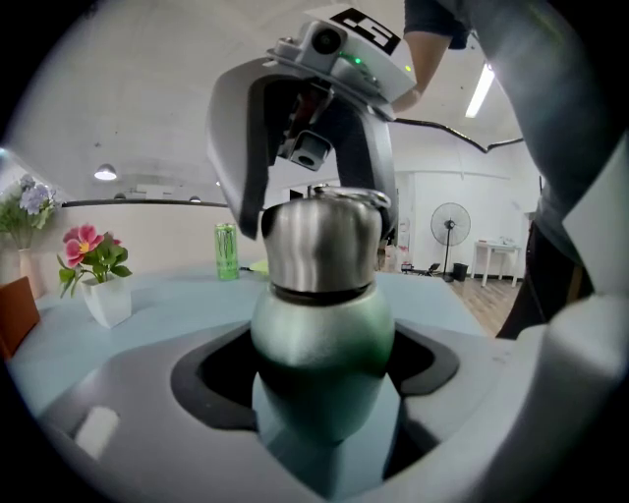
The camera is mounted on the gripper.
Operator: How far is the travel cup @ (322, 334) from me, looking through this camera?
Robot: 2.5 in
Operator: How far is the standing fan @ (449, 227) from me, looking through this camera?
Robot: 89.0 in
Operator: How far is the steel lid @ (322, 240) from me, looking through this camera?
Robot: 2.4 in
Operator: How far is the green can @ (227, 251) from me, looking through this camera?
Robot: 13.7 in
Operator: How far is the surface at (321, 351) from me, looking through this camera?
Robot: 2.5 in
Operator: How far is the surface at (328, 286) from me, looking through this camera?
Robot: 2.6 in
